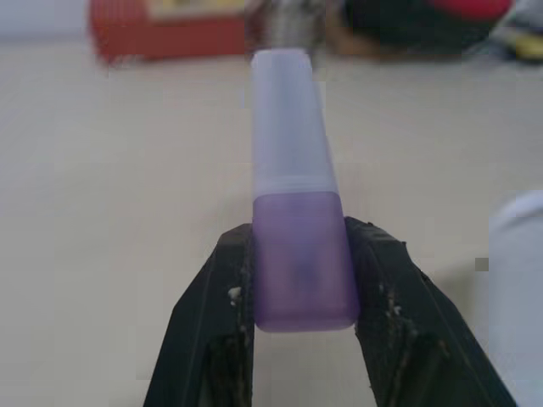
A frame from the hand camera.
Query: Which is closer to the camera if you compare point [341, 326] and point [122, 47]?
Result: point [341, 326]
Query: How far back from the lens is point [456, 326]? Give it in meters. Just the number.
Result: 0.062
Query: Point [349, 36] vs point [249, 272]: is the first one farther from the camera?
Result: yes
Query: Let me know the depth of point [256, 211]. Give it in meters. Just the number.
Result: 0.099
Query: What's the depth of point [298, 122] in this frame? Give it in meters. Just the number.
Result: 0.121
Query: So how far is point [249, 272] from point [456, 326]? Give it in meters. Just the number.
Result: 0.042
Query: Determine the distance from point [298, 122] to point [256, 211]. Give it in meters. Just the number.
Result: 0.041
